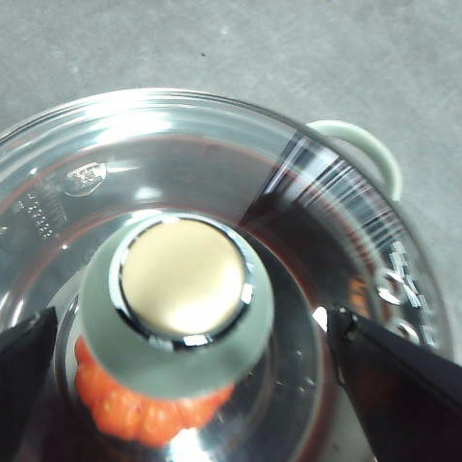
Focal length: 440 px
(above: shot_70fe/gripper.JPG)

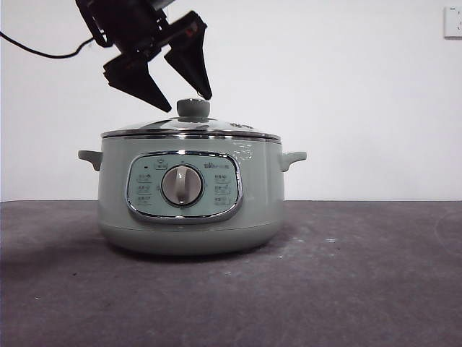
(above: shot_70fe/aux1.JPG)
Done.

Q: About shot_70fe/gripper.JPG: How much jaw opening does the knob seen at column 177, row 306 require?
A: 4.1 centimetres.
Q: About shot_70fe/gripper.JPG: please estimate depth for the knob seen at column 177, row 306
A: 13.8 centimetres.
